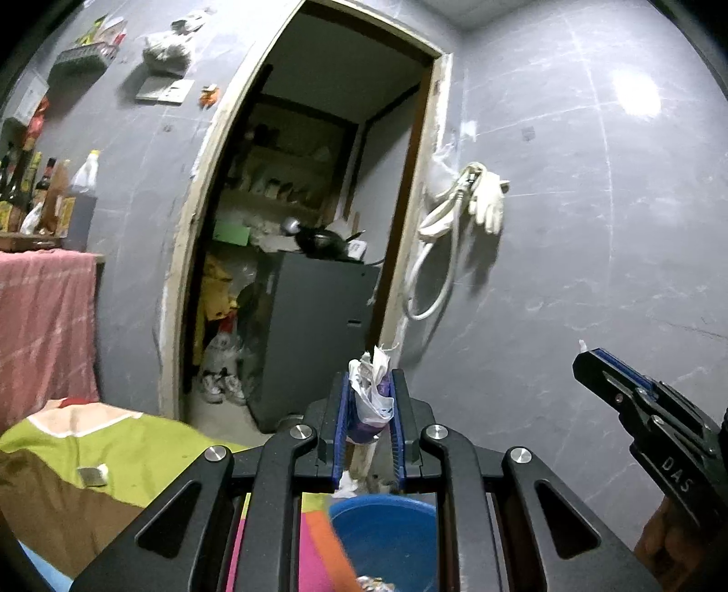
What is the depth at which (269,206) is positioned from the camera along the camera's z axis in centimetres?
184.9

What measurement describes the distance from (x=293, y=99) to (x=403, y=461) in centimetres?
237.8

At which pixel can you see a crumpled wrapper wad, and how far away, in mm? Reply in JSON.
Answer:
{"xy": [374, 396], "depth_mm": 98}

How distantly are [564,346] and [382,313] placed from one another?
618 mm

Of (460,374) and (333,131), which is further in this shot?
(333,131)

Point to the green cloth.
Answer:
(137, 451)

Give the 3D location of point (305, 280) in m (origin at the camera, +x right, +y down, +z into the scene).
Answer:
(-0.248, -0.109, 1.144)

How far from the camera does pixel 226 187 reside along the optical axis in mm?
1653

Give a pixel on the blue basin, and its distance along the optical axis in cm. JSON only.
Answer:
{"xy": [387, 533], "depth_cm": 42.5}

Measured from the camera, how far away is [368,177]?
1.718 metres

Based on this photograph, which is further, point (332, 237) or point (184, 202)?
point (332, 237)

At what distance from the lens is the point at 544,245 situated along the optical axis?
612 millimetres

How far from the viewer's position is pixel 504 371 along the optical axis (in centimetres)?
67.3

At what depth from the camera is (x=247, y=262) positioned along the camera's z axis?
175.2 centimetres

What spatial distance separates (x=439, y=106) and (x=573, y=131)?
22.49 inches

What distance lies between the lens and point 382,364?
11.1cm

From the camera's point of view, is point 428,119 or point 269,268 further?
point 269,268

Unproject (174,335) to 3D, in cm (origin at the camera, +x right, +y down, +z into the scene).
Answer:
(-52.1, 7.7, 62.8)

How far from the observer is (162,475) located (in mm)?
236

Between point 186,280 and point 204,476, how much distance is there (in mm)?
772
